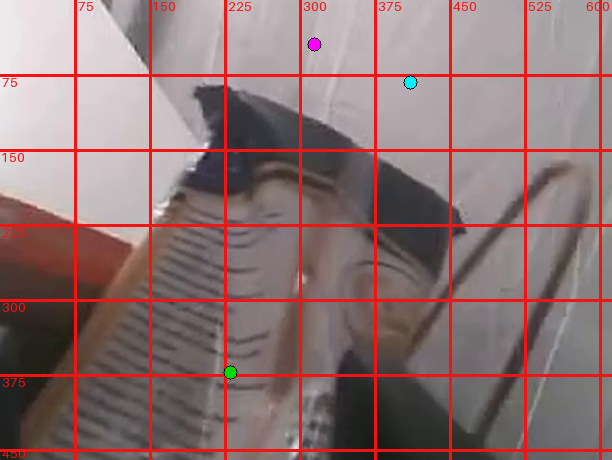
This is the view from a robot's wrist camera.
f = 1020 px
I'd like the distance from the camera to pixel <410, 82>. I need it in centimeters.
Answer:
78.6 cm
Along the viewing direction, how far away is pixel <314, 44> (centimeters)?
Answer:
91.5 cm
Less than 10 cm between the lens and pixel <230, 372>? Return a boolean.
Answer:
False
